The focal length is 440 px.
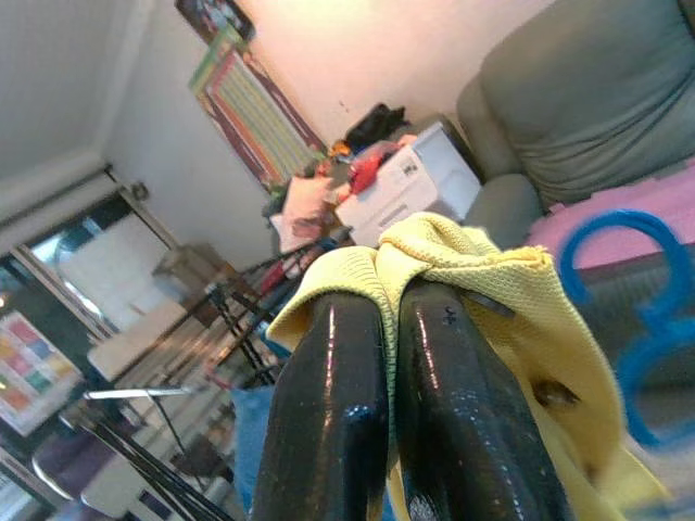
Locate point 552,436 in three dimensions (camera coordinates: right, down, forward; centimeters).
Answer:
(5.1, 4.4, 11.0)

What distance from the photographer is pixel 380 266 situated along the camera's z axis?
0.321ft

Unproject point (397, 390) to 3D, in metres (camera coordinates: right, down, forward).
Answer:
(0.008, 0.022, 0.073)

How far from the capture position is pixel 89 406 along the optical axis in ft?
3.475

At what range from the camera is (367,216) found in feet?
4.143

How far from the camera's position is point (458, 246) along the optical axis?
0.104 m

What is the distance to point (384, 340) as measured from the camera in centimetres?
7.6

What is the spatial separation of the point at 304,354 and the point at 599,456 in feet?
0.302

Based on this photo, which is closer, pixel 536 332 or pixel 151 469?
pixel 536 332

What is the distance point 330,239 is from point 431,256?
0.920m

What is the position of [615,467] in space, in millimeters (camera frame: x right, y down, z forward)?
(69, 54, 114)

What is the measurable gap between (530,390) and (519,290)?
32 mm

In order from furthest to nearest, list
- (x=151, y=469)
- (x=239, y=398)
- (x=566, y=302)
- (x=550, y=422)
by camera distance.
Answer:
(x=151, y=469), (x=239, y=398), (x=550, y=422), (x=566, y=302)

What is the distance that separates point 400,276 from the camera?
0.089 meters

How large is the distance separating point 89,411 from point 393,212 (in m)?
0.918

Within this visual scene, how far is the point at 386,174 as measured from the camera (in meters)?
1.188

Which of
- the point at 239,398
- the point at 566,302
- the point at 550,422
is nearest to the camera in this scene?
the point at 566,302

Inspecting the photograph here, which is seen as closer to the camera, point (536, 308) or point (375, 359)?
point (375, 359)

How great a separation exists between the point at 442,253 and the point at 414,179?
1088mm

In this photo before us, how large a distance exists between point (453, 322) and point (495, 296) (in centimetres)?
2.2

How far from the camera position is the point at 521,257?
0.087 metres

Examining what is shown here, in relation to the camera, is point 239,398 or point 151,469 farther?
point 151,469

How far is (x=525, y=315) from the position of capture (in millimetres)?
90
